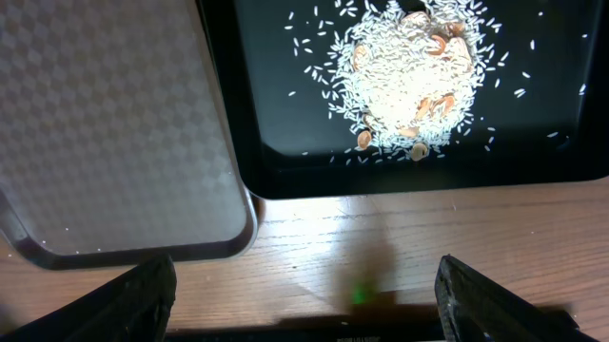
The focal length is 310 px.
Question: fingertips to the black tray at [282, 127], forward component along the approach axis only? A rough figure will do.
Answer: 0.18 meters ahead.

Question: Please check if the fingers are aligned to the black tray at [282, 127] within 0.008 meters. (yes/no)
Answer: No

